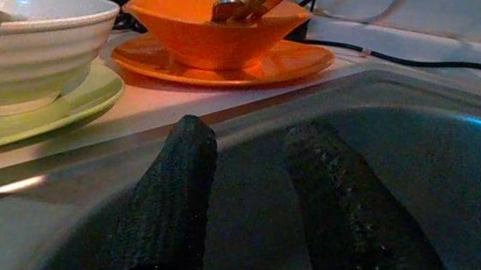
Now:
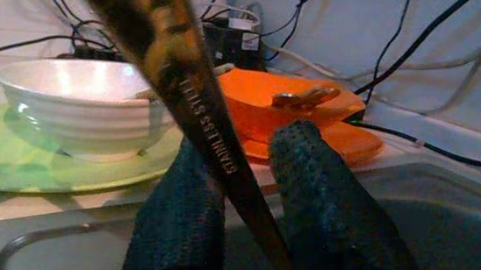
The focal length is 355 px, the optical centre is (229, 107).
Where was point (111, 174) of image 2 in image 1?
[23, 125]
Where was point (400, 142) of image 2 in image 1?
[347, 54]
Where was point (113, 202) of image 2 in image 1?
[30, 158]
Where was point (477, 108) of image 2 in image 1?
[419, 7]
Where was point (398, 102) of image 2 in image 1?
[340, 13]
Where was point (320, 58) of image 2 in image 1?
out of view
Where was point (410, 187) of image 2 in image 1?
[365, 94]
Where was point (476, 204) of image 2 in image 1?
[428, 102]
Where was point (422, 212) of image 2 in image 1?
[379, 117]
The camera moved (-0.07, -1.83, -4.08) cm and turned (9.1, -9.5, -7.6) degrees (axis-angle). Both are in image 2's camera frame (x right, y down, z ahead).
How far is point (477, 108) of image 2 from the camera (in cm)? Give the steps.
In image 1: (419, 7)
Lens distortion: small
Corrected for the turn = (419, 7) rotated by (-9.1, 9.5, 7.6) degrees = (505, 90)
Parallax in x = 505 - 477 = 28 px
Pixels from centre = 505 - 229 = 276 px
Depth = (focal length * move right - pixels from centre * move ahead) / parallax = (355 * (-0.07) - 276 * (-4.08)) / 28 = (-24.85 - (-1126.08)) / 28 = 1101.23 / 28 = 39.3 cm
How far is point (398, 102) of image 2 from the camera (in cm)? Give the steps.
In image 1: (340, 13)
Lens distortion: small
Corrected for the turn = (340, 13) rotated by (-9.1, 9.5, 7.6) degrees = (413, 87)
Parallax in x = 413 - 398 = 15 px
Pixels from centre = 413 - 229 = 184 px
Depth = (focal length * move right - pixels from centre * move ahead) / parallax = (355 * (-0.07) - 184 * (-4.08)) / 15 = (-24.85 - (-750.72)) / 15 = 725.87 / 15 = 48.4 cm
